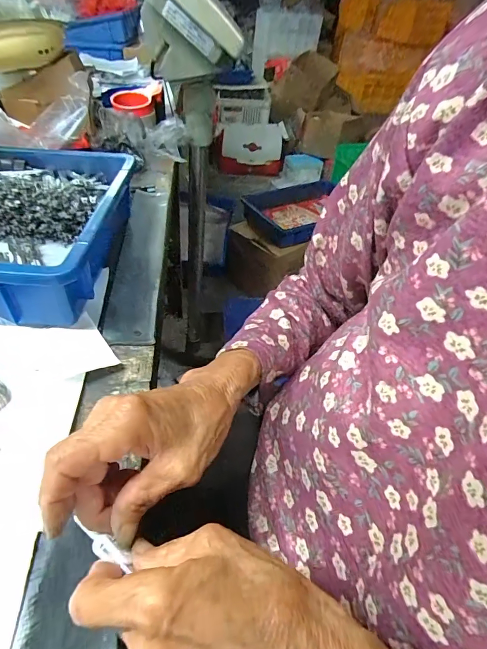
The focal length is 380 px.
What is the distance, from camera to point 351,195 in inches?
11.58

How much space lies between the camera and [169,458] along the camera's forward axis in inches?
7.72

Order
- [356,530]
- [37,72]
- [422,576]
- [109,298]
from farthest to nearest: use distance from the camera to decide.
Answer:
1. [37,72]
2. [109,298]
3. [356,530]
4. [422,576]

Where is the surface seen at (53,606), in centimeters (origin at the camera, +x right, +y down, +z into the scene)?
(-10.5, 15.5, 19.1)

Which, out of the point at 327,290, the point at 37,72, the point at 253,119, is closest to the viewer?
the point at 327,290

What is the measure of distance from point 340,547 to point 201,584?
4.23 inches

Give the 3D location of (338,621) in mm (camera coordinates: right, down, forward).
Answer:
(40, 128, 160)

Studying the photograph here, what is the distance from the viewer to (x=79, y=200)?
44.9 cm

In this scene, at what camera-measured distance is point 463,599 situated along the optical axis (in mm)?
153

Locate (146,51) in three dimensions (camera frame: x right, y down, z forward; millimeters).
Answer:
(-352, -966, 1373)

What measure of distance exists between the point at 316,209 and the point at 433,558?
162.3 centimetres

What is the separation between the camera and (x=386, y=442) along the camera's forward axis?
19.9 centimetres

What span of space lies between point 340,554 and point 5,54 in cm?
92.8

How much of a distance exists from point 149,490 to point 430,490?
0.140 meters

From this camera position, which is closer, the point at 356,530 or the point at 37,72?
the point at 356,530

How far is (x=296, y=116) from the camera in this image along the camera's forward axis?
2.573 m

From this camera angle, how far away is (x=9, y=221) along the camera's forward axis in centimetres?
45.5

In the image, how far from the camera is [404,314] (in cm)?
18.8

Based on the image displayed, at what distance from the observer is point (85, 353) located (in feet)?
1.095

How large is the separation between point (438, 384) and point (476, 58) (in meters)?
0.145

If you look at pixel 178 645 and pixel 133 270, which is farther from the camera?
pixel 133 270

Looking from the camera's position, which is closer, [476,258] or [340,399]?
[476,258]

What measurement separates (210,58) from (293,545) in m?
0.672
